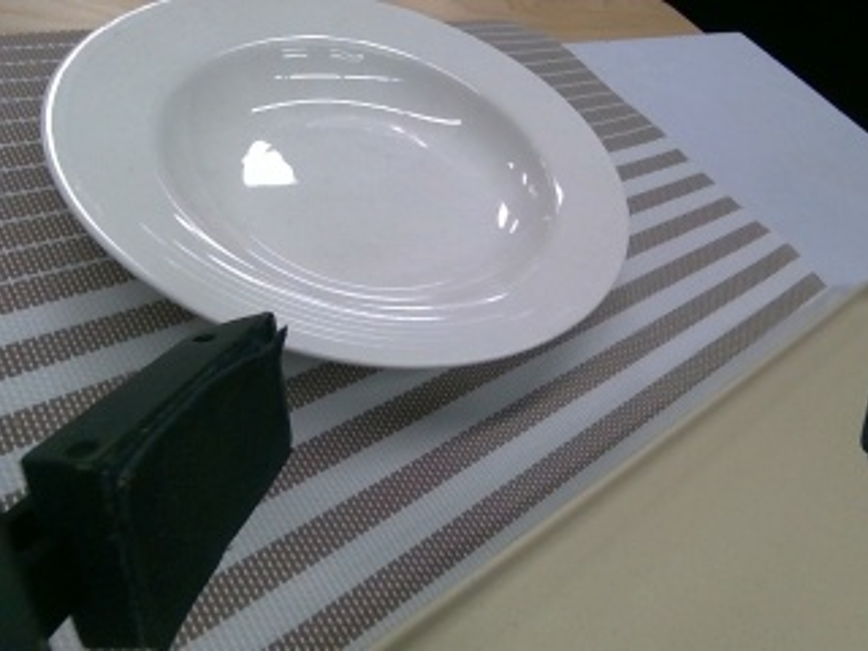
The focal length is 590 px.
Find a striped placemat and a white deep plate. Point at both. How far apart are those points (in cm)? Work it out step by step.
Striped placemat: at (546, 408), depth ≈ 22.1 cm
White deep plate: at (332, 164), depth ≈ 25.4 cm
Difference across the image ≈ 13.5 cm
Depth difference = 25.4 - 22.1 = 3.3 cm
Distance = √(difference across the image² + depth difference²) = √(13.5² + 3.3²) = 13.9 cm
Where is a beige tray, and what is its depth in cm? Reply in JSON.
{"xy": [750, 530], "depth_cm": 21.3}
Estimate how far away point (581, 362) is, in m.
0.240
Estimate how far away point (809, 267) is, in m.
0.342
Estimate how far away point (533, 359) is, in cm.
23.3
